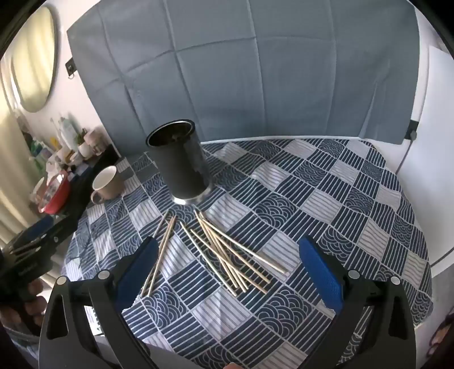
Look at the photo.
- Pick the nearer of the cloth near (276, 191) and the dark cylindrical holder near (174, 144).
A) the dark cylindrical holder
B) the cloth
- A) the dark cylindrical holder
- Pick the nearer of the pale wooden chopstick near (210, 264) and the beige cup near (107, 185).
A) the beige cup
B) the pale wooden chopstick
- B) the pale wooden chopstick
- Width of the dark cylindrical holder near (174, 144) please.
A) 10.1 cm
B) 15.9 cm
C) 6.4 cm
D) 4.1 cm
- A) 10.1 cm
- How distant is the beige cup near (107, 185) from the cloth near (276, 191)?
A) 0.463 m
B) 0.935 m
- A) 0.463 m
